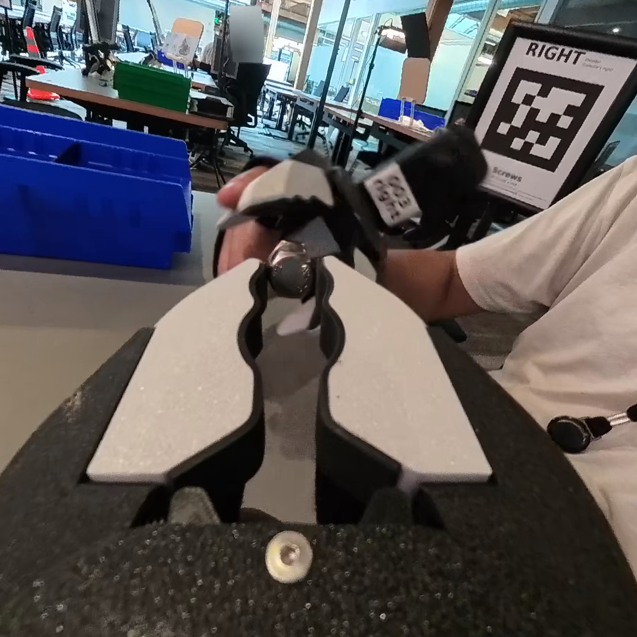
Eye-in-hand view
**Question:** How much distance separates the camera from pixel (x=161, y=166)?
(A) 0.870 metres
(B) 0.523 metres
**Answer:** (B)

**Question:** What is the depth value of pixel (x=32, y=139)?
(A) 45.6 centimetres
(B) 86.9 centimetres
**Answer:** (A)

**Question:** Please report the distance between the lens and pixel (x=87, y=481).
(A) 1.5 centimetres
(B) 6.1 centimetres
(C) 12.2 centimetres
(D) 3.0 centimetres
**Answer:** (B)

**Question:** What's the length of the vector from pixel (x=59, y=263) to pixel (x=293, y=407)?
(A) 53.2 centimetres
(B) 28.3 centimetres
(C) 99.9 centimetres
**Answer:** (B)

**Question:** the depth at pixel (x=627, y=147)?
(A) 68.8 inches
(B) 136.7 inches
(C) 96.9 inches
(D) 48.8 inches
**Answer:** (B)

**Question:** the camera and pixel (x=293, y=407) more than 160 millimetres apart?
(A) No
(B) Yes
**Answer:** (B)

